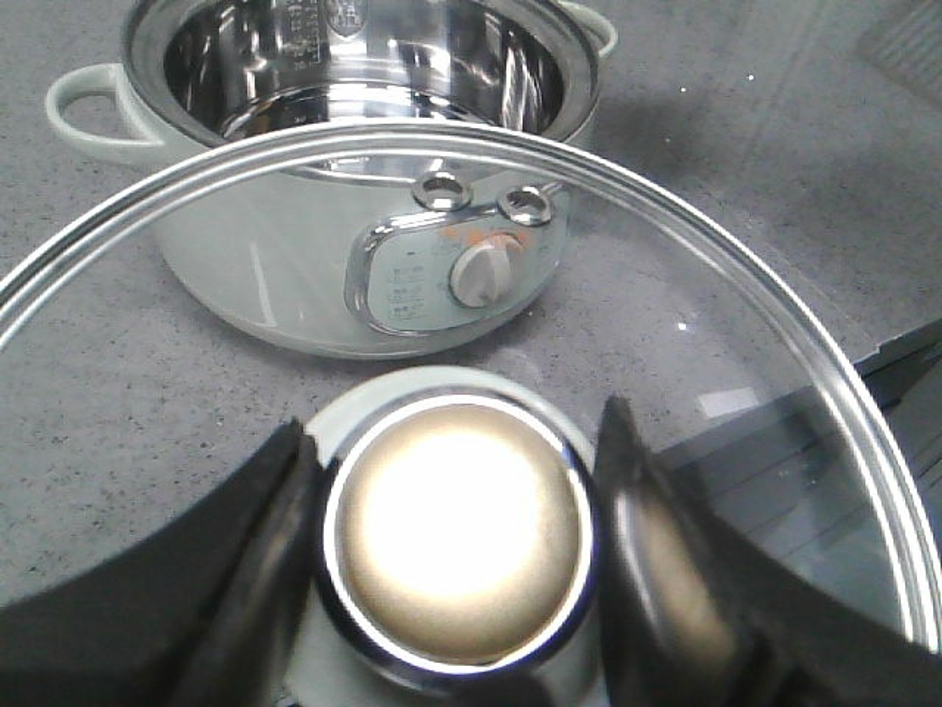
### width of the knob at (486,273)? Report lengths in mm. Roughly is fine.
39

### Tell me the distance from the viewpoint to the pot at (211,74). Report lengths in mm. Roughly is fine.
416

